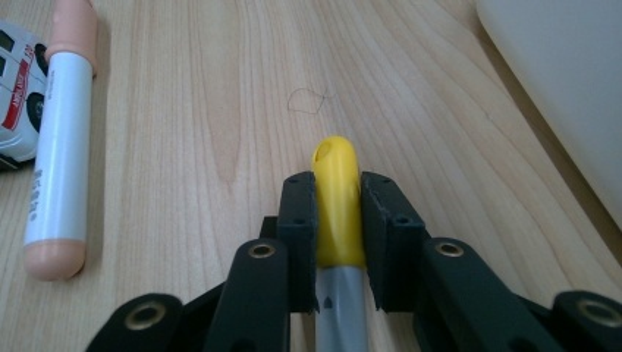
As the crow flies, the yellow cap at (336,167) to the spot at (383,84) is 2.7 inches.
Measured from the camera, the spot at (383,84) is 5.7 inches away.
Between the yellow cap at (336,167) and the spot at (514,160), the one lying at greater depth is the spot at (514,160).
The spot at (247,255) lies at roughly 2.6 inches from the camera.
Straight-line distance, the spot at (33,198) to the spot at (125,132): 1.6 inches.
